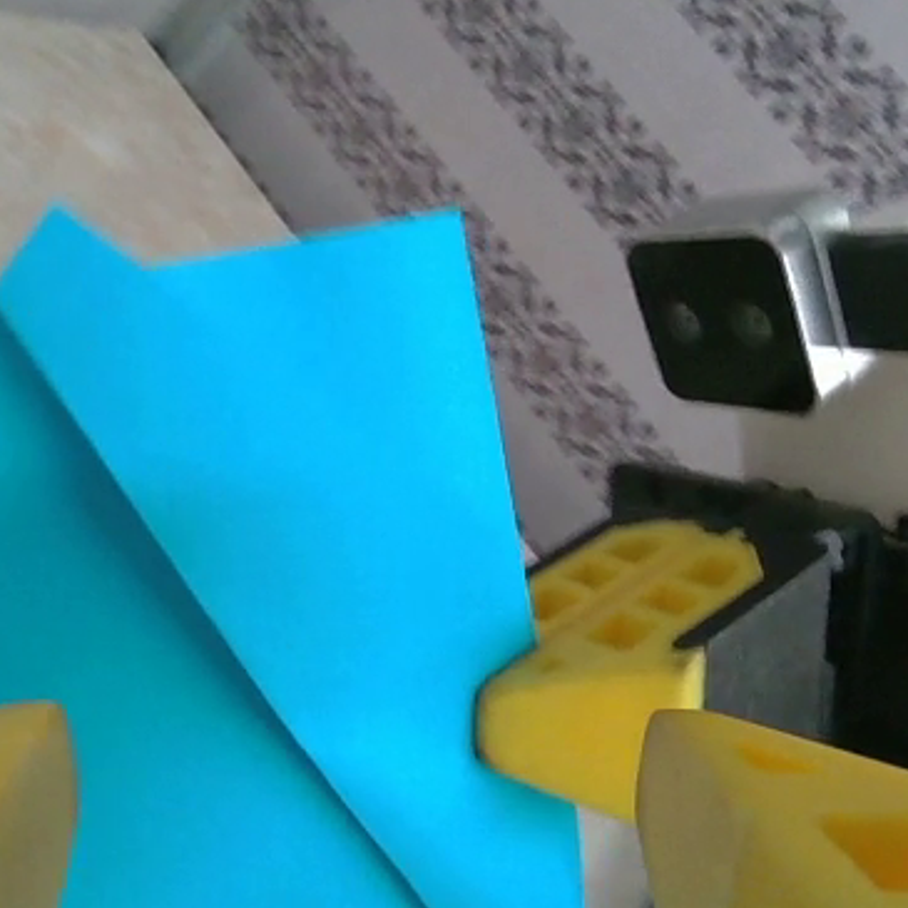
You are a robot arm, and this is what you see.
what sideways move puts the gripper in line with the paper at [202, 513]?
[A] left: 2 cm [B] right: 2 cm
[A] left: 2 cm

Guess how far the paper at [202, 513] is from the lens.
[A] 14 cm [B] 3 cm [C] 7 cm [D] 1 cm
[A] 14 cm

